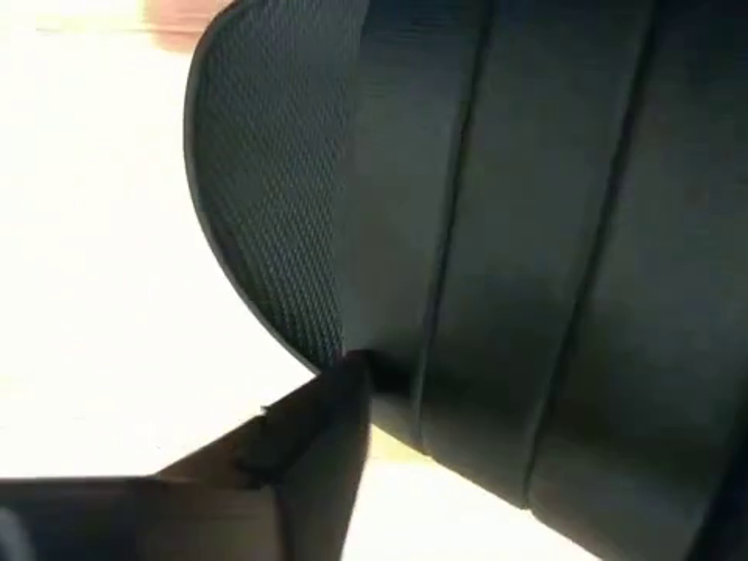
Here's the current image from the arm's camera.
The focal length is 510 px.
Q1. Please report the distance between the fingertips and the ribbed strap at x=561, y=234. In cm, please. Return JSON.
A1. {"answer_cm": 4.2}

